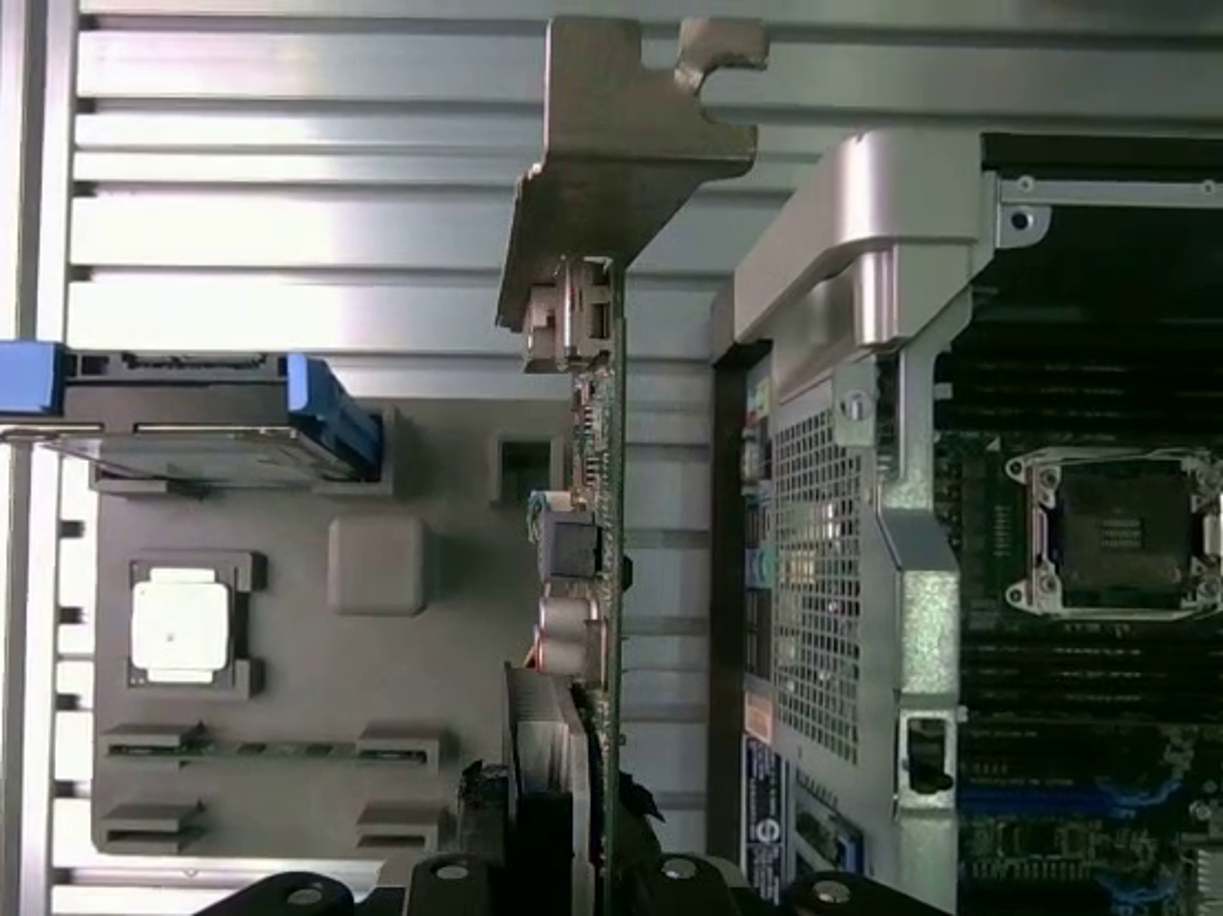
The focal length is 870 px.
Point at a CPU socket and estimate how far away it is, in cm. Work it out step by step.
Location: (1122, 521)
Edge pixels: (1114, 450), (1114, 618)
Apparent span = 618 - 450 = 168 px
Physical span ≈ 7.4 cm
Distance = focal length × physical span / apparent span = 870 × 7.4 / 168 = 38.3 cm
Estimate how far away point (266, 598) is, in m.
0.392
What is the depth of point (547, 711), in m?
0.136
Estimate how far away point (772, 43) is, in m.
0.407
